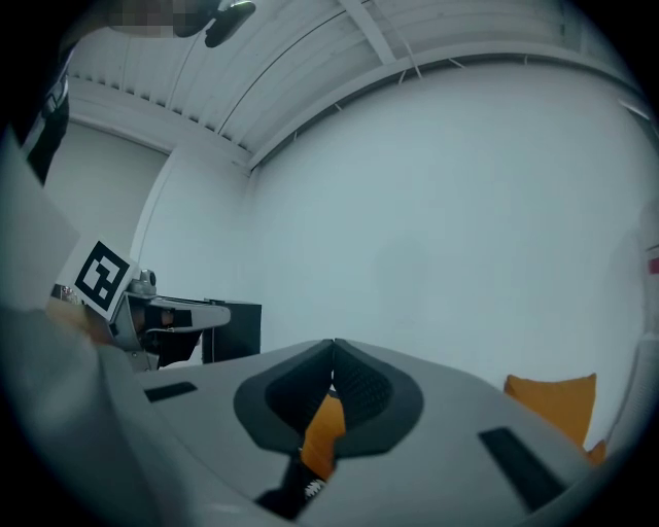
**closer one? pixel <267, 151> / pixel <448, 339>
Tell me briefly.**
Pixel <448, 339> is the nearer one.

**Estimate the distance from the camera to pixel <303, 234>. Answer in metres. Tell me briefly.**
Depth: 0.940m.

**In this picture, how far from the camera is pixel <313, 148>, in metres? Tell me briefly.**
The depth is 1.087m.

**Which sits closer to the camera, pixel <226, 187> or pixel <279, 229>, in this frame? Tell me briefly.**
Should be pixel <279, 229>.

**Tell me how far it is between pixel <279, 229> and pixel <226, 187>. Answer in metres. Tell me briefly.**
Around 0.986m.

